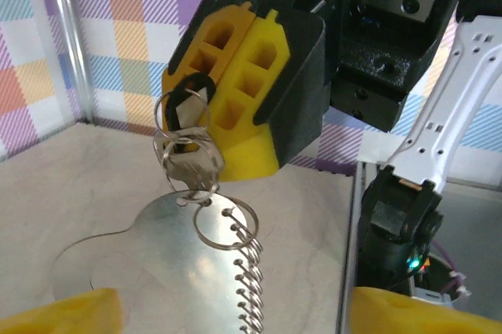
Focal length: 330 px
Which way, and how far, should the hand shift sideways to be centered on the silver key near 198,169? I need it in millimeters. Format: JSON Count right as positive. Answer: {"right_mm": -12}
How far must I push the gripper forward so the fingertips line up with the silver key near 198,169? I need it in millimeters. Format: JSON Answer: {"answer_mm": 38}
